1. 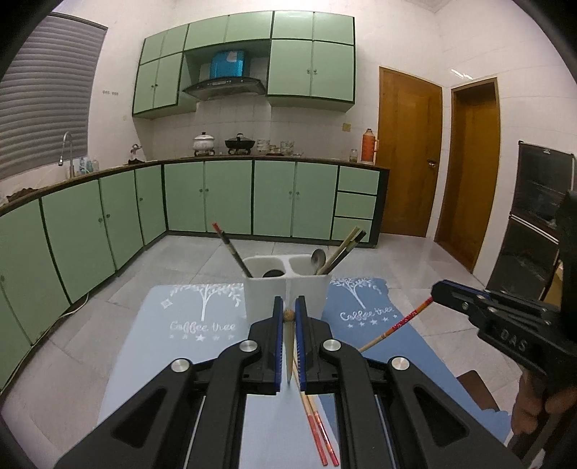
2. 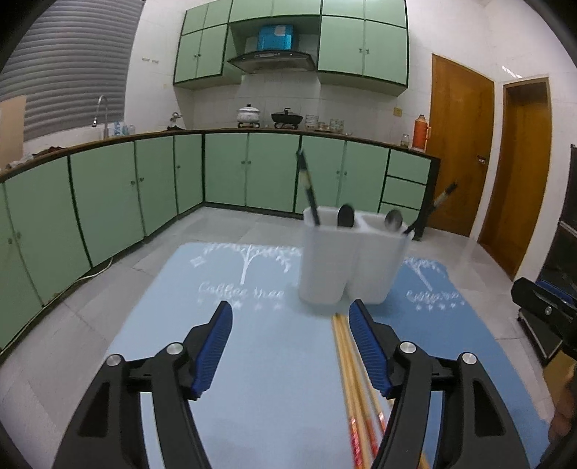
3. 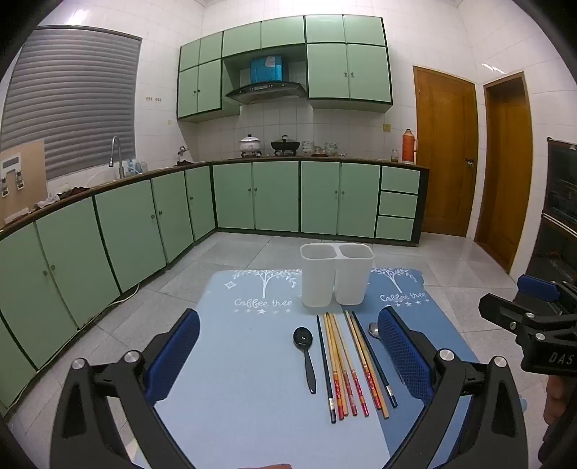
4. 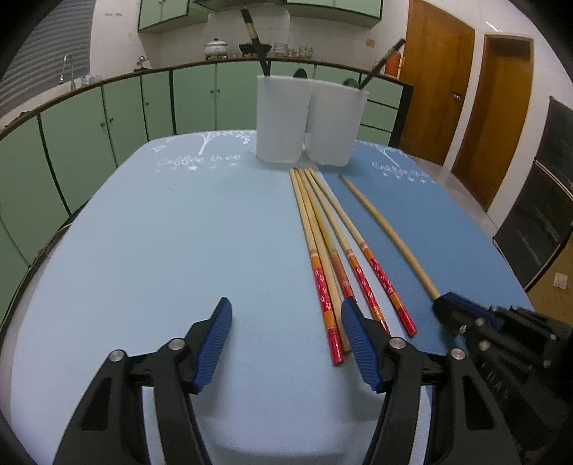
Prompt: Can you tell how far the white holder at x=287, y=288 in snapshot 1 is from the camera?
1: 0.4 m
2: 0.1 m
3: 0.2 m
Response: 1

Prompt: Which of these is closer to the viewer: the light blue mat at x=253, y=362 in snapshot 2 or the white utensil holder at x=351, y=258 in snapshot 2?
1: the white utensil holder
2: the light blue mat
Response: 2

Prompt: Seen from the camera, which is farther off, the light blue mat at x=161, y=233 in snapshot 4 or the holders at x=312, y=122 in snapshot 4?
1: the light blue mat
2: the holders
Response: 2

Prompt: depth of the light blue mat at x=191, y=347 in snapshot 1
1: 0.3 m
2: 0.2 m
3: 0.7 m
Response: 1

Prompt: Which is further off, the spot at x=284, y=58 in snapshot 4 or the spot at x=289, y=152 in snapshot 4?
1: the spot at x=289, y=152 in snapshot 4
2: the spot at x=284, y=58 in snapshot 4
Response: 2

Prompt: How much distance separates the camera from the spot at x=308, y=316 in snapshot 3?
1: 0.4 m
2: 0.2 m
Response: 1

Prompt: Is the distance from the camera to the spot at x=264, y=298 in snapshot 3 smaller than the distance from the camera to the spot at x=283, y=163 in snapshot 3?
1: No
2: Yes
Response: 2

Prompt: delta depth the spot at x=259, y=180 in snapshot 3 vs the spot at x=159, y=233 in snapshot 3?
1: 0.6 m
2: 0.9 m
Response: 1

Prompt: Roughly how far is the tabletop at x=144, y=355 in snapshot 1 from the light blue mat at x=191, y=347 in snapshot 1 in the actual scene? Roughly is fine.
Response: 0.1 m

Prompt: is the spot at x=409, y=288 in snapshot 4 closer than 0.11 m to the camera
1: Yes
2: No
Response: 2

